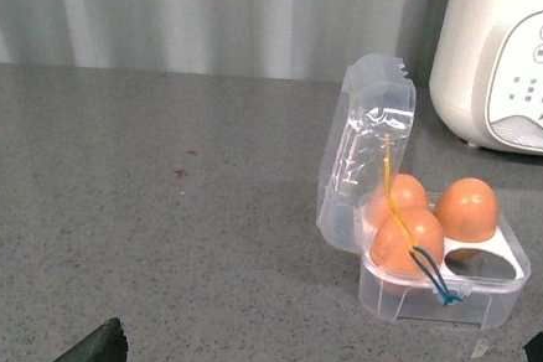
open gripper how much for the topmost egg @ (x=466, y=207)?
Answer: 0.038 meters
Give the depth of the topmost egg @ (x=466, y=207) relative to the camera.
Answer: 0.310 meters
